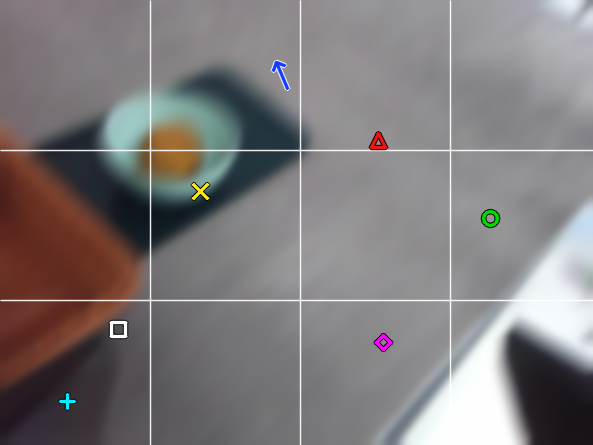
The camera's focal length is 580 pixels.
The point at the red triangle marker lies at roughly 0.671 m from the camera.
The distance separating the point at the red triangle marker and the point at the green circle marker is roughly 0.152 m.
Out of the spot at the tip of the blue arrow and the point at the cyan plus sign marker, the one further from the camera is the spot at the tip of the blue arrow.
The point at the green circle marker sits 0.626 m from the camera.
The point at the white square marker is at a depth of 0.480 m.
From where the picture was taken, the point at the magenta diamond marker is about 0.513 m away.
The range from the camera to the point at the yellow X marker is 0.561 m.
